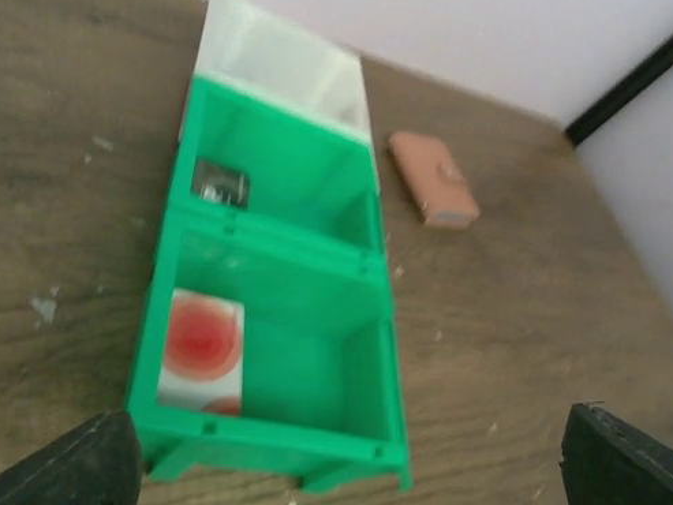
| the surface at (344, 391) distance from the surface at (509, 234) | 33.2 cm. |
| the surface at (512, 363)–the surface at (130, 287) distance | 33.9 cm. |
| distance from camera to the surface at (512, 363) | 49.0 cm. |
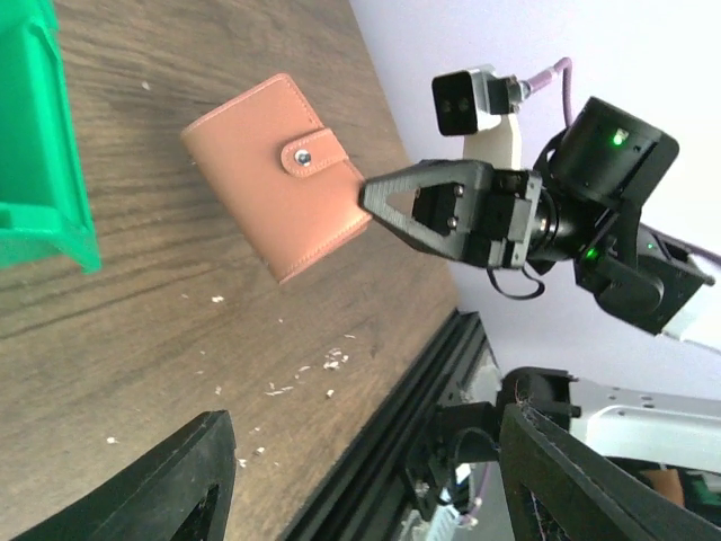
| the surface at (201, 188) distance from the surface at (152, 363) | 13.0 cm. |
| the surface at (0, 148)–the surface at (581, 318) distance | 73.6 cm. |
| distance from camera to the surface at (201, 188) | 31.3 cm. |
